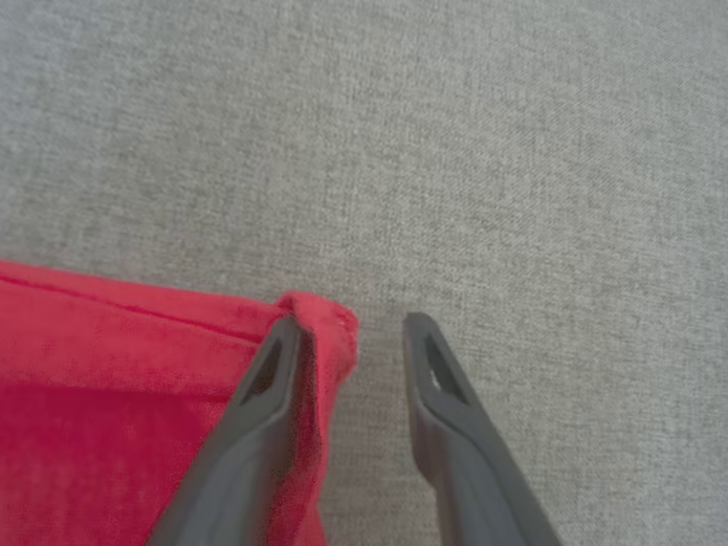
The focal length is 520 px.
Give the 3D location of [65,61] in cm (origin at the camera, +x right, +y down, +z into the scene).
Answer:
(-5.8, -4.1, 10.3)

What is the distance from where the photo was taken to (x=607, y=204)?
0.440 feet

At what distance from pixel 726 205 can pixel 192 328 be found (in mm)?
150

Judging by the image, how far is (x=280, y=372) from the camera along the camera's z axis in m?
0.089

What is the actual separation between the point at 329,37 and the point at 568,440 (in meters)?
0.109

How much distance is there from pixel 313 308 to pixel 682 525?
4.35 inches

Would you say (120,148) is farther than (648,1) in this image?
No

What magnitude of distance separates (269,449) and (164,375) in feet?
0.115

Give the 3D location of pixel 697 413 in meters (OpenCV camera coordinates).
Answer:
(0.088, 0.037, 0.131)

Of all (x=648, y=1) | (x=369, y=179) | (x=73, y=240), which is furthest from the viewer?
(x=648, y=1)

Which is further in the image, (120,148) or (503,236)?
(503,236)

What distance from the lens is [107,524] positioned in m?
0.093

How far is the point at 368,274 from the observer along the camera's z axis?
0.111m

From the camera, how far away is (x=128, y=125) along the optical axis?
10.4 centimetres

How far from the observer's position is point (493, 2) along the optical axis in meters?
0.138

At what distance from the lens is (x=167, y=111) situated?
4.19 inches

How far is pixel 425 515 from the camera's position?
105 mm

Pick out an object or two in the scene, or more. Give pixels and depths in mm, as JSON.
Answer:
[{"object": "red hem", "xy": [321, 318], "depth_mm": 107}]
